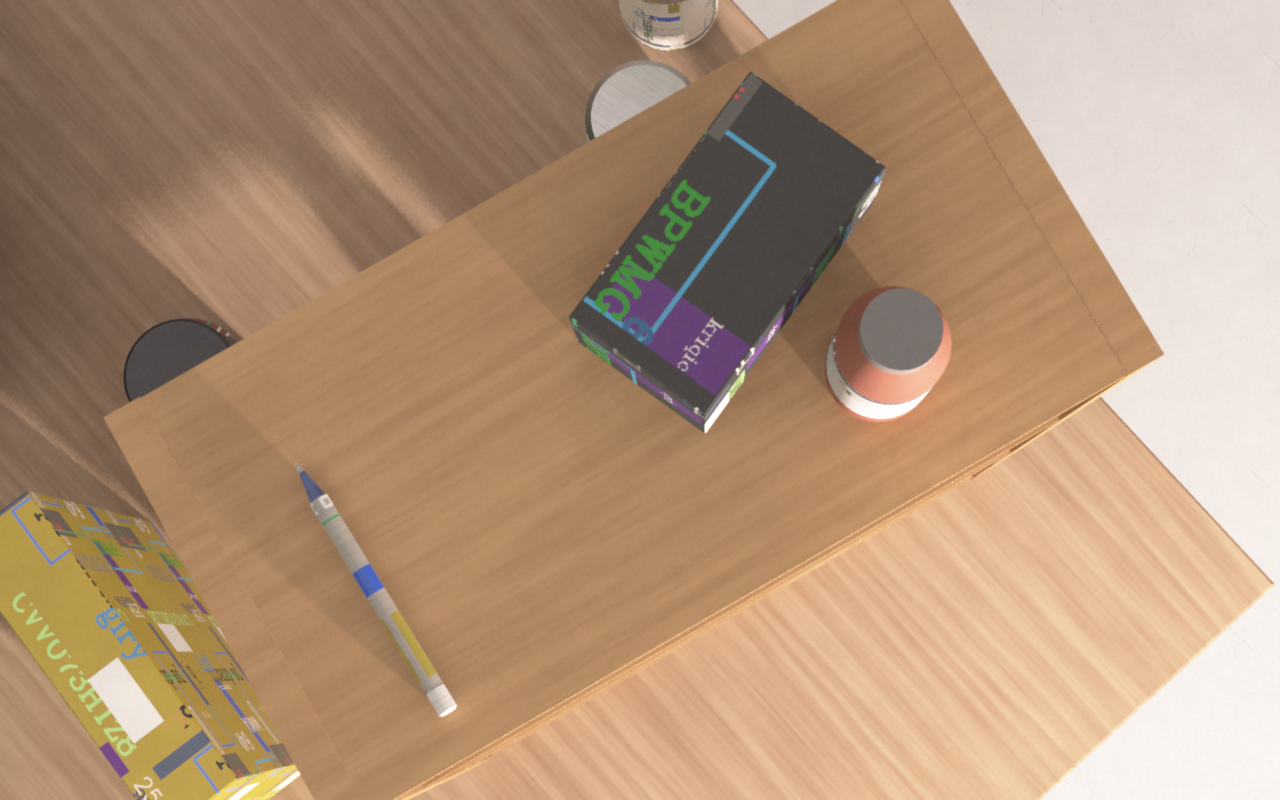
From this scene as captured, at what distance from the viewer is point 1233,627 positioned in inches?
88.57

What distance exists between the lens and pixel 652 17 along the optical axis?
1518 mm

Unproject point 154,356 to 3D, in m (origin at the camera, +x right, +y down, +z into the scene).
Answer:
(-0.295, -0.026, 1.454)

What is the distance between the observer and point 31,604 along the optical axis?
127.7 cm

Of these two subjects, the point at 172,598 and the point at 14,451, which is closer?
the point at 172,598

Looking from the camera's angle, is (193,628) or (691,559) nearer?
(691,559)

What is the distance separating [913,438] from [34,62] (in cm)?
84.9

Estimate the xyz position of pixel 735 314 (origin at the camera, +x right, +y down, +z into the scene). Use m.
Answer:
(0.037, -0.033, 0.917)

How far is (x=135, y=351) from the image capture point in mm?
1455

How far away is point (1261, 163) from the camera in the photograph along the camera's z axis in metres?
2.296

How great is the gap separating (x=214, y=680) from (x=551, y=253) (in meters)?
0.501

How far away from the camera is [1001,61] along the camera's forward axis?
231.3 centimetres

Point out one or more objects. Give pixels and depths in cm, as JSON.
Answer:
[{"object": "bottle", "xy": [887, 353], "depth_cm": 86.5}, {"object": "pen", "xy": [378, 596], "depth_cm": 97.5}]

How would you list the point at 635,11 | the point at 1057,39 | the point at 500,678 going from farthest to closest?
the point at 1057,39 > the point at 635,11 > the point at 500,678

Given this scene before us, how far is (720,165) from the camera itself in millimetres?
923

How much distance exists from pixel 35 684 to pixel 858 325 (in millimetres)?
857

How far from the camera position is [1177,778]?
2236 mm

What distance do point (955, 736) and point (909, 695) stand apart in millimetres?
39
